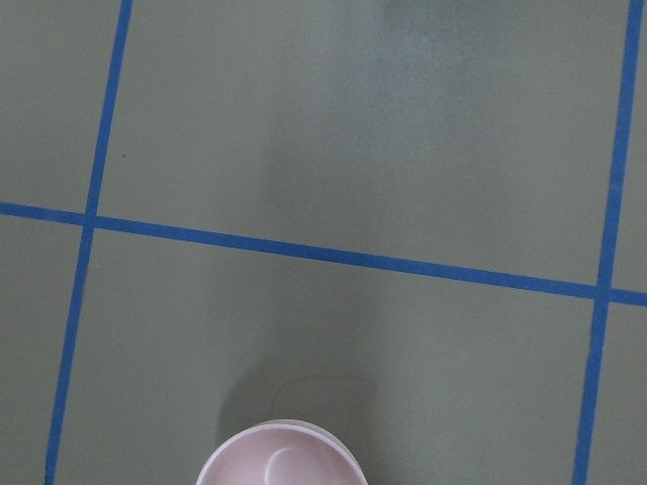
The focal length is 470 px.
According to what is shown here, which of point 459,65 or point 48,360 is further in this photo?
point 48,360

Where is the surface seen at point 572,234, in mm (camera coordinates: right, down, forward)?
(182, -4, 340)

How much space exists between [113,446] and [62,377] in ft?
0.228

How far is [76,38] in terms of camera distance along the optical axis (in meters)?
0.385

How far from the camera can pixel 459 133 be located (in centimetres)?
35.0

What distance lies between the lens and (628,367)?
333mm

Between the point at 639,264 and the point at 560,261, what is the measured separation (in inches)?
2.15

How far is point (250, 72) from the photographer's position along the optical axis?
368 mm

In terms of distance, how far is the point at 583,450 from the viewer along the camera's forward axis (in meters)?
0.335

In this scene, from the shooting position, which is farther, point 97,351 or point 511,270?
point 97,351

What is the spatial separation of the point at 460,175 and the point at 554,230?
0.079 meters

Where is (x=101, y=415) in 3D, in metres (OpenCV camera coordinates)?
(-0.178, 0.141, 0.373)

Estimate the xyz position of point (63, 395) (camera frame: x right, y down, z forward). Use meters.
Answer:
(-0.211, 0.126, 0.377)

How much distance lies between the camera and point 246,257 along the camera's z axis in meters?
0.365

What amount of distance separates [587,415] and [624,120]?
0.216 metres

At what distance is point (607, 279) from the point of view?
0.336 m

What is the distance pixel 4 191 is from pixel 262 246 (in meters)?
0.224

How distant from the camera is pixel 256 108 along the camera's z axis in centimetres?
36.7

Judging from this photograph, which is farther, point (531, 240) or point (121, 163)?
point (121, 163)

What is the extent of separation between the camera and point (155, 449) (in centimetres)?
36.8

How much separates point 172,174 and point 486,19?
0.269m
